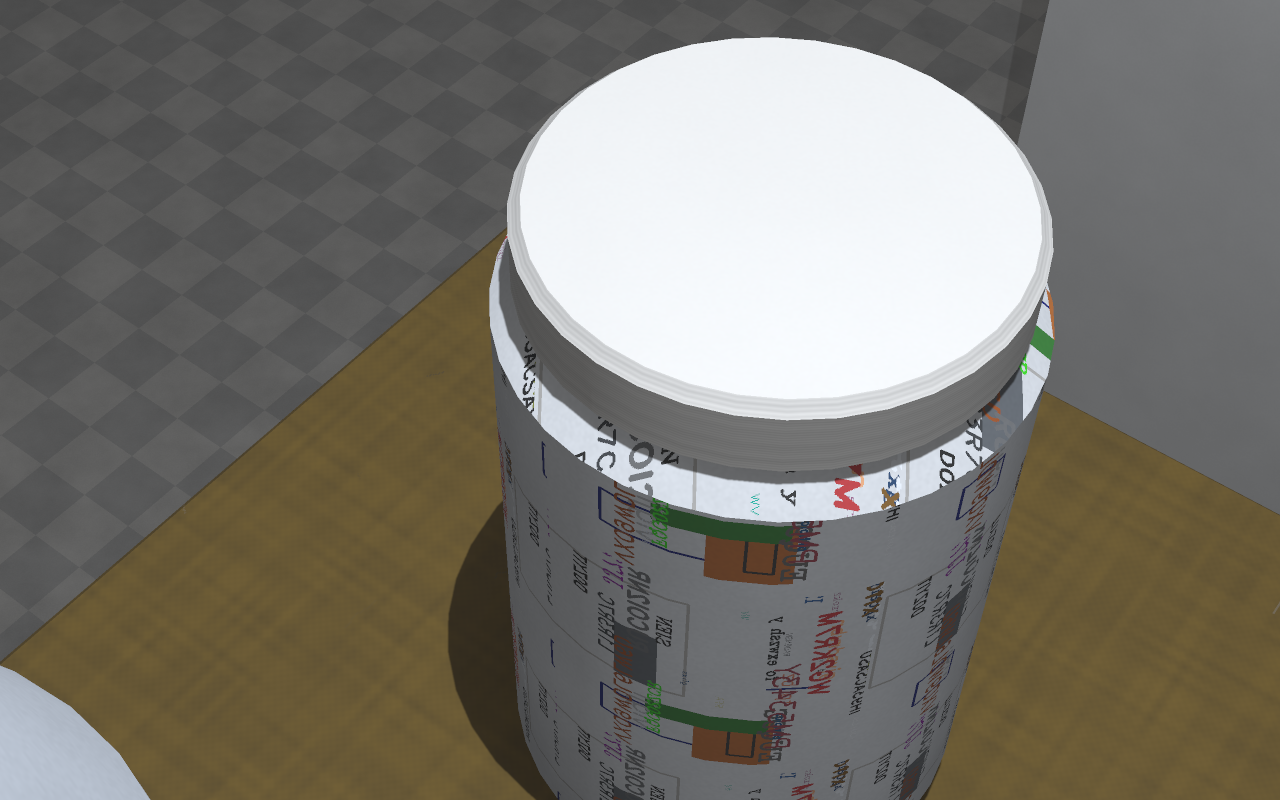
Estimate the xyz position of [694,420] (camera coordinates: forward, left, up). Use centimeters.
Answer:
(24.8, -0.7, -0.3)

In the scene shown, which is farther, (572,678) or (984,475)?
(572,678)

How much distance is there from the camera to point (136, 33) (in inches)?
63.67

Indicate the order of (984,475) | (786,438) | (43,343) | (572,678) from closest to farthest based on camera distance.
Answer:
(786,438) < (984,475) < (572,678) < (43,343)

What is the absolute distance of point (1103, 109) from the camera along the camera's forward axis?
2.569 ft

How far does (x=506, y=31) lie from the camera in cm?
162.5

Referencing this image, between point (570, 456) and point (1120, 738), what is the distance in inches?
6.33

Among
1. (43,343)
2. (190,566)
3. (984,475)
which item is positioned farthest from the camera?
(43,343)

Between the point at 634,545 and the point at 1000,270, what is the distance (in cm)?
6.6

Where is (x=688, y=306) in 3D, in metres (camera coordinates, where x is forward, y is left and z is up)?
(0.255, -0.007, 0.013)

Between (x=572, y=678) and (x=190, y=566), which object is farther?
(x=190, y=566)

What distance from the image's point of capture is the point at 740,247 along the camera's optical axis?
263mm

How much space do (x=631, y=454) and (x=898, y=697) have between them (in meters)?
0.075

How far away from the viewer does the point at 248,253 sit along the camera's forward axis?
1.441 metres

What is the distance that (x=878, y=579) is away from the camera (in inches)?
10.67

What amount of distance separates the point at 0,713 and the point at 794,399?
0.423 ft

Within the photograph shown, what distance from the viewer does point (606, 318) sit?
25.3 centimetres

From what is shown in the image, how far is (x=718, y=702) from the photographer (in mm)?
293

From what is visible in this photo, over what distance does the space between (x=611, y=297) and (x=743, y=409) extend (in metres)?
0.026

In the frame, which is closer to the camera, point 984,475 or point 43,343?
point 984,475

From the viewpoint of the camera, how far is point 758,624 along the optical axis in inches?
10.84

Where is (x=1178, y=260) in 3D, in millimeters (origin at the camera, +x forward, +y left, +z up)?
(809, -237, 61)

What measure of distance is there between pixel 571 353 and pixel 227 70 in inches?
55.26
